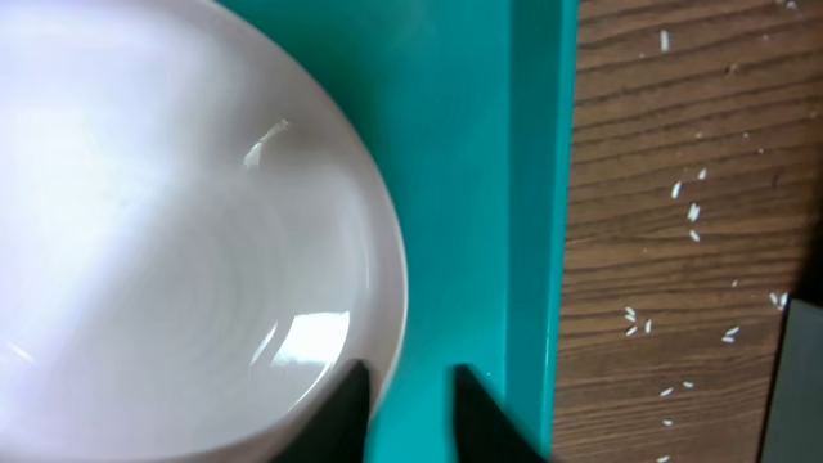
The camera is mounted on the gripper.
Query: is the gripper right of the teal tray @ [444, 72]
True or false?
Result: False
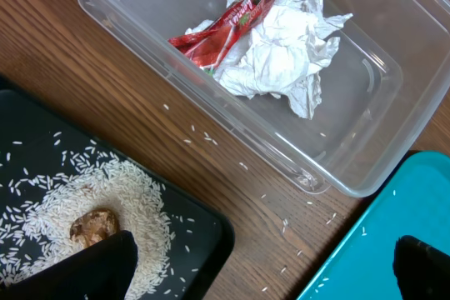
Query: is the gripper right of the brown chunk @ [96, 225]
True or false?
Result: True
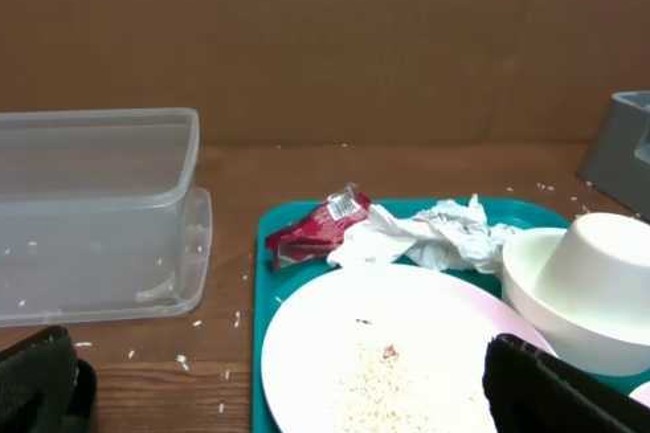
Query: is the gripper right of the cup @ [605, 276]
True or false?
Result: False
